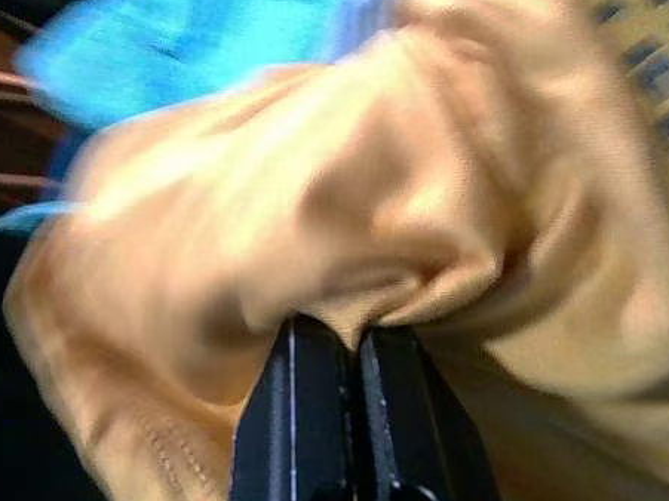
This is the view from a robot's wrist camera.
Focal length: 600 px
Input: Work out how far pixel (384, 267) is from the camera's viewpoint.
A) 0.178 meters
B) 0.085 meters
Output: B) 0.085 meters
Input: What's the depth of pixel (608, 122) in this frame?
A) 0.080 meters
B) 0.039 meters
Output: A) 0.080 meters
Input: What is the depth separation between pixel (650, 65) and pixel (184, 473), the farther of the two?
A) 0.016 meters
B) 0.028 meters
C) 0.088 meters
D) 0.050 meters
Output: B) 0.028 meters
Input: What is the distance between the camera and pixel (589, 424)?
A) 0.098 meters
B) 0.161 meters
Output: A) 0.098 meters
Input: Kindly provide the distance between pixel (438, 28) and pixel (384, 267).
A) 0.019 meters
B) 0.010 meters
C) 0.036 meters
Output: C) 0.036 meters
